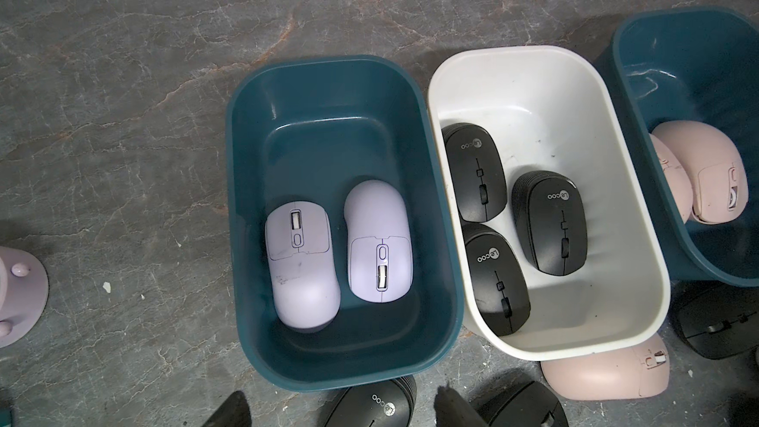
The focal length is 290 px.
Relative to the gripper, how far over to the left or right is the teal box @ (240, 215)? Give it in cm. Probably 8.1 cm left.
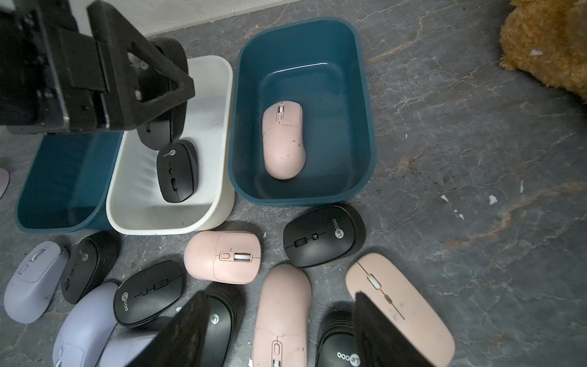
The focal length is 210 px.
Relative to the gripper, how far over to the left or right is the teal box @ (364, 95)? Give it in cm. Probably 9.1 cm right.
